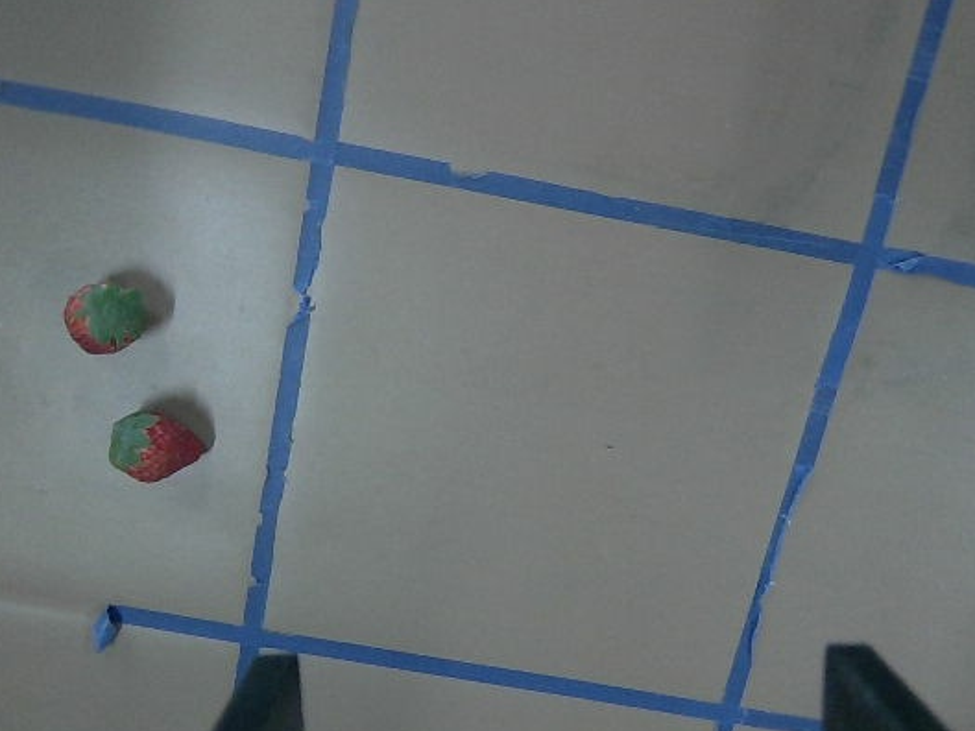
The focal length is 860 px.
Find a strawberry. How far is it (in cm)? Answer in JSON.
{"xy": [154, 445], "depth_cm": 36.7}
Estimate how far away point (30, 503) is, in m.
0.403
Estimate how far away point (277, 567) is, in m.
0.412
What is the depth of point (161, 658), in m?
0.423
